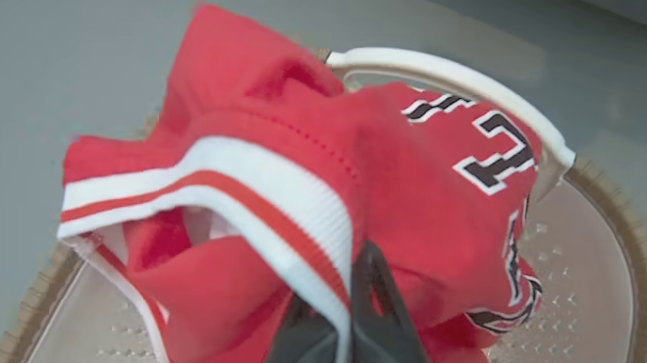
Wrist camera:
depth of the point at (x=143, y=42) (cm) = 42.1
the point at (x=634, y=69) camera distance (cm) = 39.6
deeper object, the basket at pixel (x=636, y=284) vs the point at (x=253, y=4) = point at (x=253, y=4)
